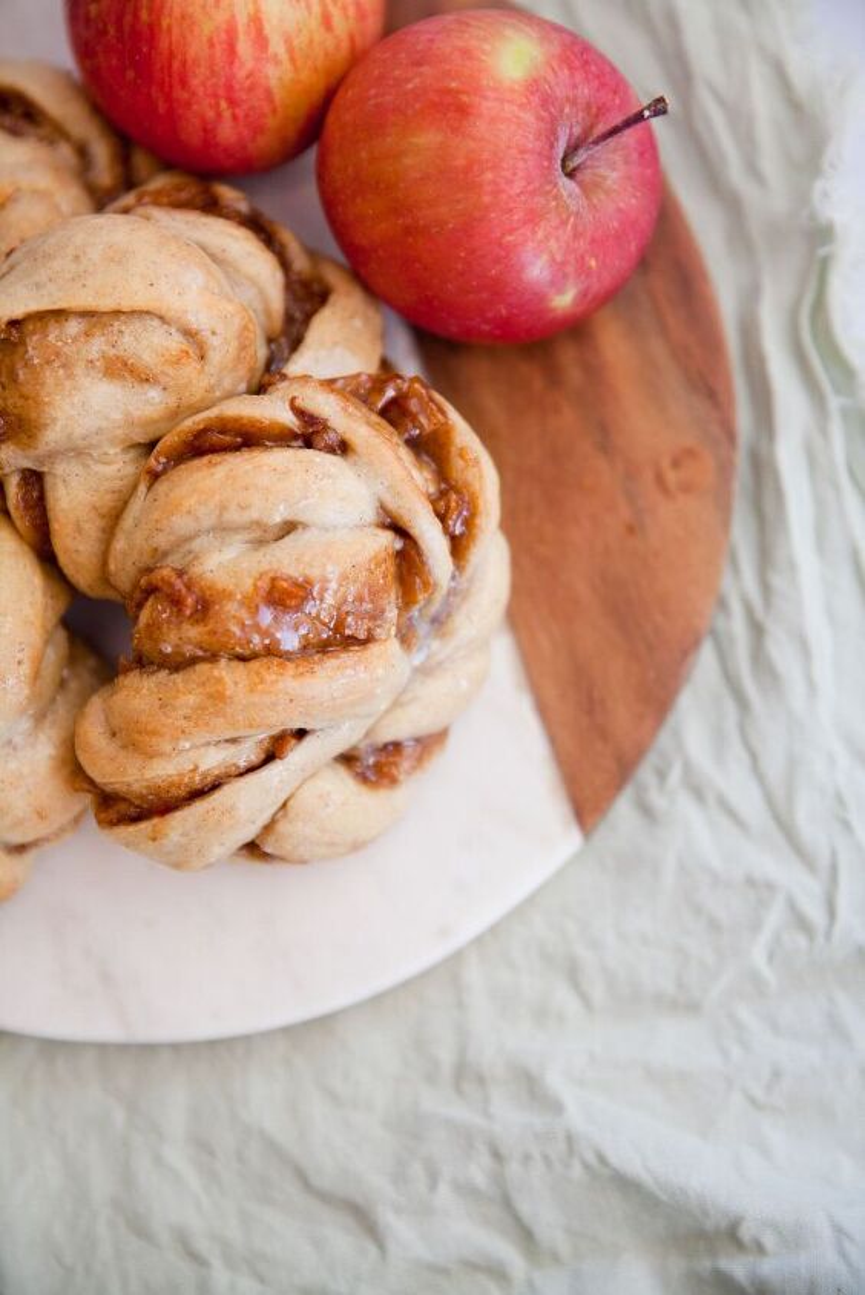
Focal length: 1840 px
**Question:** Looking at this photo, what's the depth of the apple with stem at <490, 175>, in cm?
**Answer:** 38 cm

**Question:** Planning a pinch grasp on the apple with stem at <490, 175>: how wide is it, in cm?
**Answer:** 7 cm

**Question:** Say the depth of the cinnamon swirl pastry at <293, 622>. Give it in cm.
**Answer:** 36 cm

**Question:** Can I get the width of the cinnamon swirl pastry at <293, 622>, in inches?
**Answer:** 3 in

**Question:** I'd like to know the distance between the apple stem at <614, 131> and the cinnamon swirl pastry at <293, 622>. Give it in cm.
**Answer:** 13 cm

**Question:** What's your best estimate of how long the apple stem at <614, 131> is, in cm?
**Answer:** 3 cm

